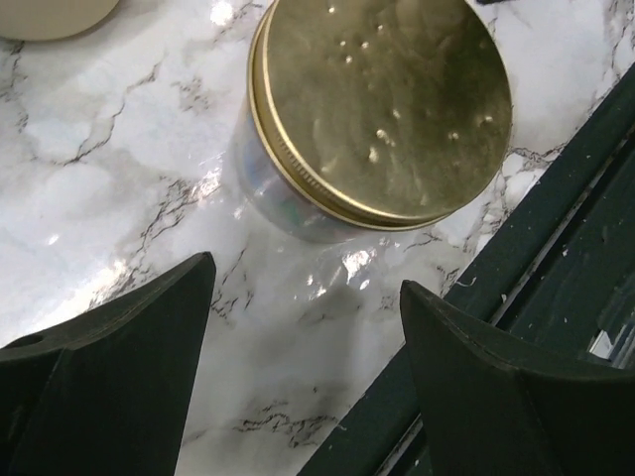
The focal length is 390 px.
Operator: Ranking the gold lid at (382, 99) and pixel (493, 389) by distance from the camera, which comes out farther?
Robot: gold lid at (382, 99)
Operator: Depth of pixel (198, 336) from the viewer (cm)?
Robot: 14
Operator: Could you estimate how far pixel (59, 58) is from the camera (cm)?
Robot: 15
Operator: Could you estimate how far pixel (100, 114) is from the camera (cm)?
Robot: 15
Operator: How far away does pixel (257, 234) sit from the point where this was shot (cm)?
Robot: 16
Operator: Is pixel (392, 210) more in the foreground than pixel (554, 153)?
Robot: yes
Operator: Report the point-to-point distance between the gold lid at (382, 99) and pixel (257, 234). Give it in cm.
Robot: 8
